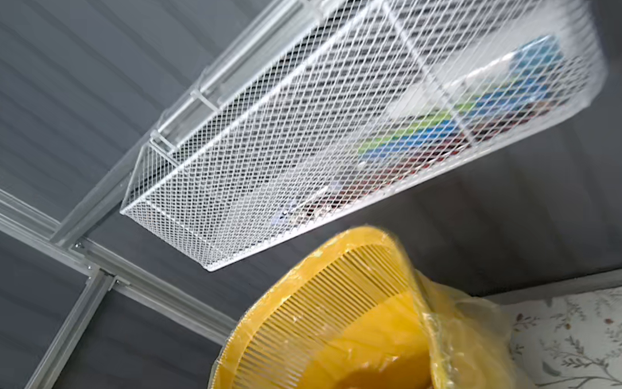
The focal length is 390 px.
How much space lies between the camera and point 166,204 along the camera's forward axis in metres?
0.359

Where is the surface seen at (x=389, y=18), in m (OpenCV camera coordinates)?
(0.038, -0.076, 0.190)

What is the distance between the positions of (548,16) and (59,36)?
43.5cm

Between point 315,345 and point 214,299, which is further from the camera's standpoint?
point 214,299

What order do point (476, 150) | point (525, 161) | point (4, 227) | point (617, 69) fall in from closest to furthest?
point (476, 150) → point (617, 69) → point (525, 161) → point (4, 227)

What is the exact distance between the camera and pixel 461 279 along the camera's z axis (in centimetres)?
56.4

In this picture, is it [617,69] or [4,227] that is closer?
[617,69]

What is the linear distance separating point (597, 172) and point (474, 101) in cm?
23.1

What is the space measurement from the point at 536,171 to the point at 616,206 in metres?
0.105

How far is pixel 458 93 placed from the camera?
0.252 meters

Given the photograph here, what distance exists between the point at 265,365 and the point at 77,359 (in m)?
0.460

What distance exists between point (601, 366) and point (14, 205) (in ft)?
2.945

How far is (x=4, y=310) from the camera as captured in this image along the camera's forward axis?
0.659 m

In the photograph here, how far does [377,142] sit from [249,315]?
0.742ft

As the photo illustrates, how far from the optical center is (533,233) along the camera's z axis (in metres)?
0.457

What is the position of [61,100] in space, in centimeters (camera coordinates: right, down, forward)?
(-28.8, -9.8, 49.5)

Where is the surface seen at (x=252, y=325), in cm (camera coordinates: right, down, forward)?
(-6.3, 13.6, 41.6)

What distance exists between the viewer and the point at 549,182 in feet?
1.305

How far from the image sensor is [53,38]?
1.407ft

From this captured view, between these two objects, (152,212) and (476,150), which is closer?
(476,150)

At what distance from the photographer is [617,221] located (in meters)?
0.410

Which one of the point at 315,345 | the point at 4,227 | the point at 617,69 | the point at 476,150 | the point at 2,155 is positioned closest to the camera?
the point at 476,150

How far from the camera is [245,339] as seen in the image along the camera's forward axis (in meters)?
0.415
